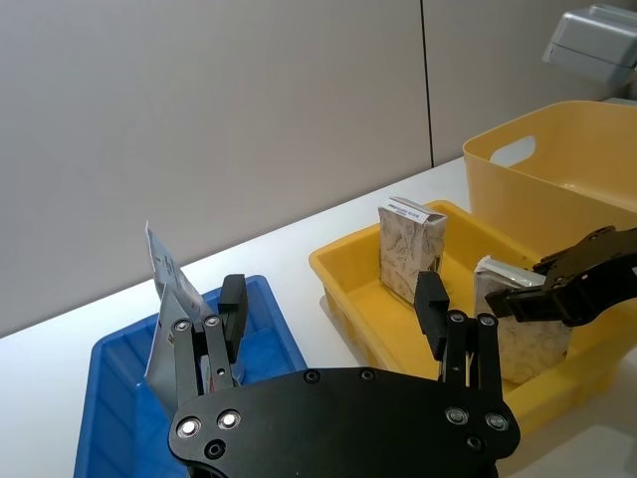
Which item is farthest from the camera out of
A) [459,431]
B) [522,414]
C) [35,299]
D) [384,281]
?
[35,299]

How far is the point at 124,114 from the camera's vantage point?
18.26 inches

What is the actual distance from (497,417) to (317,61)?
1.742 feet

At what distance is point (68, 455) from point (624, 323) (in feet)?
1.625

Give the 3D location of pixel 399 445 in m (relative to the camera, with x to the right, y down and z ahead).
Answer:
(0.021, 0.053, 0.101)

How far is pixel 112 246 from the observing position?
524mm

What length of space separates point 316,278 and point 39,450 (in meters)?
0.342

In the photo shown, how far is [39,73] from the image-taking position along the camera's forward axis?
41.1 centimetres

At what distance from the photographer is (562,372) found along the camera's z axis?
26.3 cm

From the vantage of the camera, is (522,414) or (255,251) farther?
(255,251)

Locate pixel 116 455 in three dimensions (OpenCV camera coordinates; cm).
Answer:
(-16.7, 18.0, 32.3)

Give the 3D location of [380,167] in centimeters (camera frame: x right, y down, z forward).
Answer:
(10.9, -12.5, 67.9)

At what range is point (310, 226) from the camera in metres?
0.635

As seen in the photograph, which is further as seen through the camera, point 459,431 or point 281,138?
point 281,138

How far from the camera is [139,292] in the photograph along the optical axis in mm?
564

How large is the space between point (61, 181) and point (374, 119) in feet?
1.472

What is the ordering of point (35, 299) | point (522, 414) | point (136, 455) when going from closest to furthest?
1. point (522, 414)
2. point (136, 455)
3. point (35, 299)

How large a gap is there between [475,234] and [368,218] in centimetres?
22.1

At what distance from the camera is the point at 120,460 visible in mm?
326

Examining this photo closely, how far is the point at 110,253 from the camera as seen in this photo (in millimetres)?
526

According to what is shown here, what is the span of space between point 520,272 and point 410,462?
0.694ft

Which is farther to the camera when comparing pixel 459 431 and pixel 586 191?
pixel 586 191

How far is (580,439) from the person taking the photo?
0.989 feet
